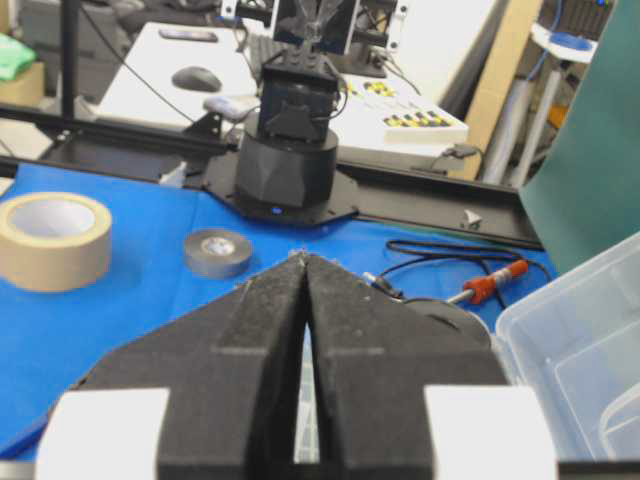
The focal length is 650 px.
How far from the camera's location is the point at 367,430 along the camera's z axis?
0.254 feet

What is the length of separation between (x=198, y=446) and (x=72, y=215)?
1.999 feet

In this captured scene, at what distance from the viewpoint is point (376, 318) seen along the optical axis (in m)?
0.109

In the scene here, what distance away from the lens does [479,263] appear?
729 mm

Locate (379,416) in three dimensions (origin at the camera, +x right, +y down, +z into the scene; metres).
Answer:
(0.008, 0.020, 0.078)

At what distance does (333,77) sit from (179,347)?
61.2 cm

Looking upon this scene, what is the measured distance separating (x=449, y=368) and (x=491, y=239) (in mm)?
723

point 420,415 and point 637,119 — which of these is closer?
point 420,415

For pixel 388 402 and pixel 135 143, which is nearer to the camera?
pixel 388 402

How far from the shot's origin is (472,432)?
0.253 feet

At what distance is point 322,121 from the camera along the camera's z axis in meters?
0.710

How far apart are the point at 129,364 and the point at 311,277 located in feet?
0.187

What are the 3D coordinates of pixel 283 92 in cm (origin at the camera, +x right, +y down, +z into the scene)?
(-3.4, -16.6, 68.9)

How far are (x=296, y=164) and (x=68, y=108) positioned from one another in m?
0.436

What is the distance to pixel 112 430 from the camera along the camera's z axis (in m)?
0.078

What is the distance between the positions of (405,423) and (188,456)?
2.6 centimetres

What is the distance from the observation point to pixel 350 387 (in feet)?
0.275

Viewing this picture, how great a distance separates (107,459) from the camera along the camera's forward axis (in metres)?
0.077

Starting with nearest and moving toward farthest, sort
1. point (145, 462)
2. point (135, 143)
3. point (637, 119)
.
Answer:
point (145, 462) < point (637, 119) < point (135, 143)

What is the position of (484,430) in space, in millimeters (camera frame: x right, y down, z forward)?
(20, 22, 77)

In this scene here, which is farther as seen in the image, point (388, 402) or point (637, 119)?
point (637, 119)

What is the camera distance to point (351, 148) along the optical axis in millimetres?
1047

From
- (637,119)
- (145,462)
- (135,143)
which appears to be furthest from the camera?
(135,143)
